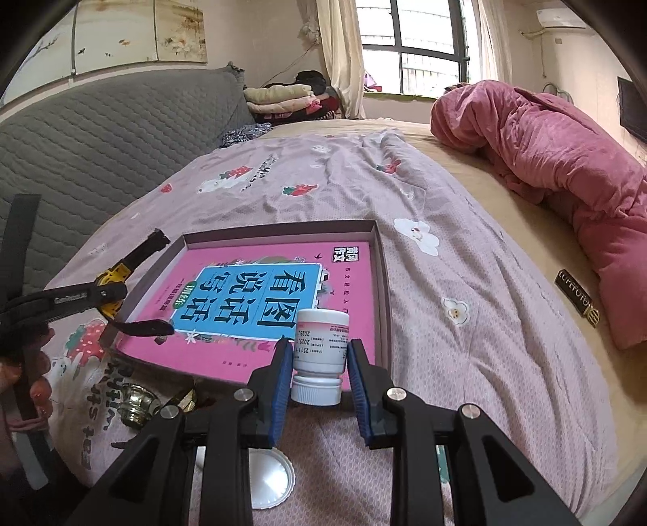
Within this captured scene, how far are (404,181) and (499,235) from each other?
239 millimetres

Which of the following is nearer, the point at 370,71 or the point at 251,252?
the point at 251,252

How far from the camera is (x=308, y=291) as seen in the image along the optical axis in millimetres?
261

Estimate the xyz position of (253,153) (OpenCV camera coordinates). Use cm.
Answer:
(-23.4, -44.5, 75.3)

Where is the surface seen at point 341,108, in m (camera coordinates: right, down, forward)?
(0.205, -1.729, 2.019)

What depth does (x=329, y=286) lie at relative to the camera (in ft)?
0.86

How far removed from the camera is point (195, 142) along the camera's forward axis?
96.8cm

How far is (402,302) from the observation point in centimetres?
23.2

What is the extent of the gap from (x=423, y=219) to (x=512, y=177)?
41.3cm

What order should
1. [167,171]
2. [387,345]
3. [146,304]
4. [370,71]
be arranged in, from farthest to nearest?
[370,71] > [167,171] > [146,304] > [387,345]

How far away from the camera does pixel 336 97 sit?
195.1cm

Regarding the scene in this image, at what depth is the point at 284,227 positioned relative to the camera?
329 millimetres

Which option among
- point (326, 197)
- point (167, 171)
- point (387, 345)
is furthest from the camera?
point (167, 171)

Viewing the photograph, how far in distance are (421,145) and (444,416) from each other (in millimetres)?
996

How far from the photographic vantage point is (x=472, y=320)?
21.5cm

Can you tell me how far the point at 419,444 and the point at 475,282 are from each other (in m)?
0.25

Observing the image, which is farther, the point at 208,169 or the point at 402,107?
the point at 402,107

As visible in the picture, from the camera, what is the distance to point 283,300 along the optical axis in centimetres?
25.4

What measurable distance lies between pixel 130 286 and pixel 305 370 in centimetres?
35.0

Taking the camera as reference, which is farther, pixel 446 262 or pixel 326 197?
pixel 326 197

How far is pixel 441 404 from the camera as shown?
0.15 m

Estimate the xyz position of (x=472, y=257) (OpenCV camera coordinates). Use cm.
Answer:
(19.1, -3.2, 27.0)

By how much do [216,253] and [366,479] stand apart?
1.102ft
